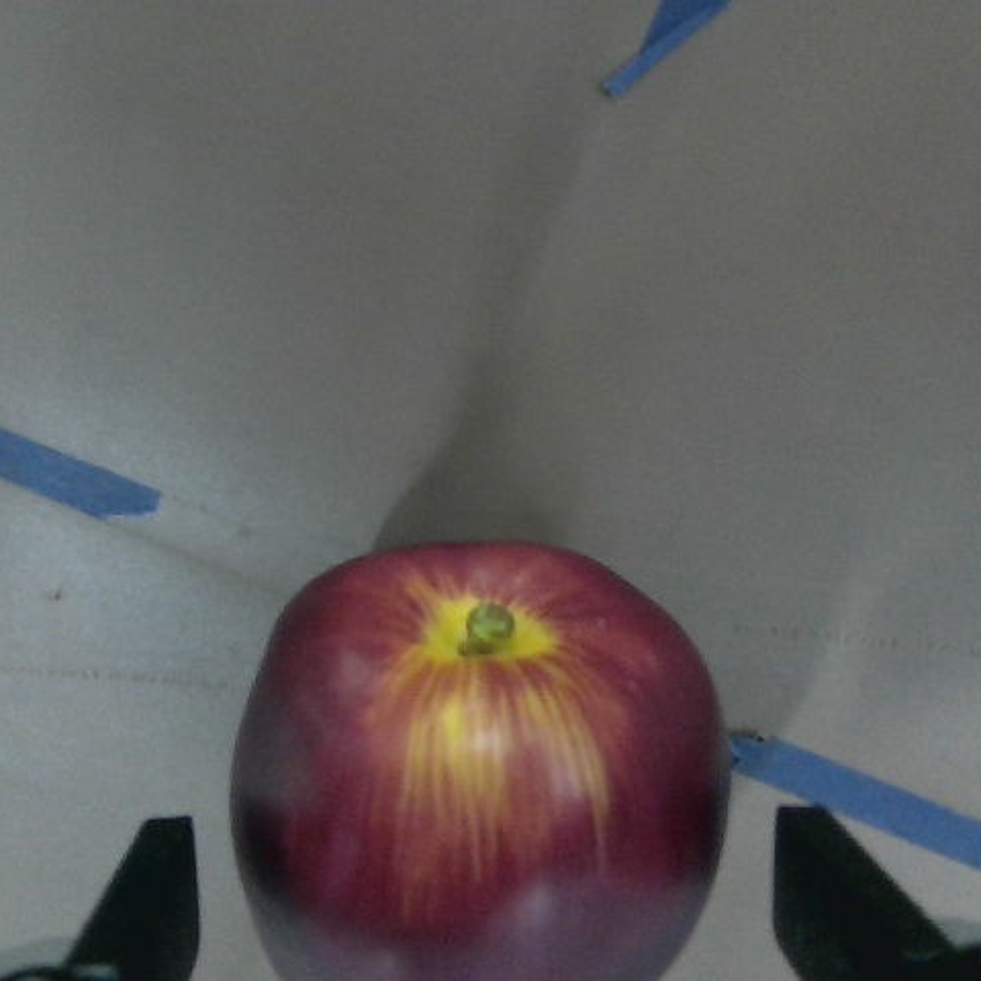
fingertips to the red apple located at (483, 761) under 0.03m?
No
